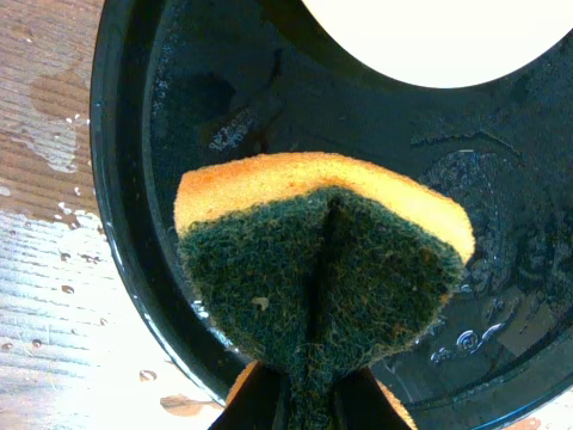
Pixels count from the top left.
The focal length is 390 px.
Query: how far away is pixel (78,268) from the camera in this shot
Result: 7.3 in
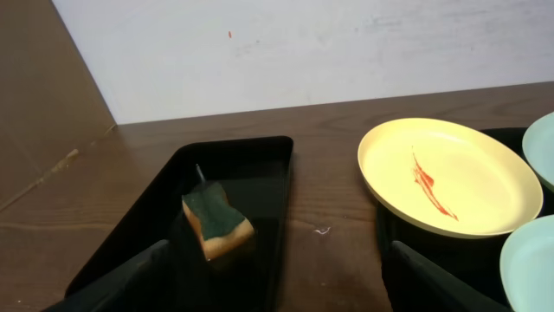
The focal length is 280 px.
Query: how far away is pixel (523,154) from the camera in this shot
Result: 13.3 in
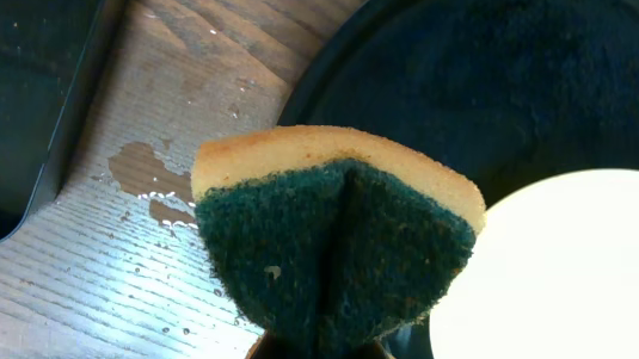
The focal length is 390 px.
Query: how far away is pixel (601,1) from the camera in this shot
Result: 9.9 in
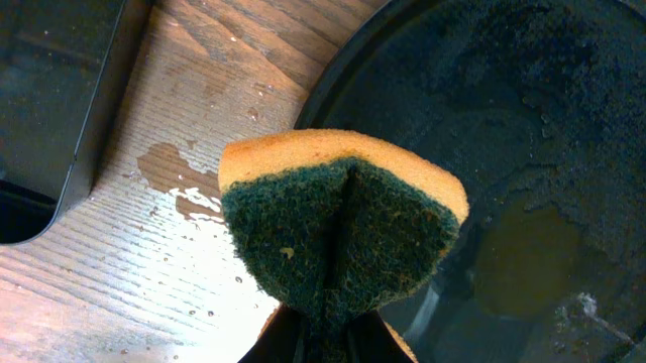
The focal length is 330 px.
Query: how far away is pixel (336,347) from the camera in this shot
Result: 2.7 in
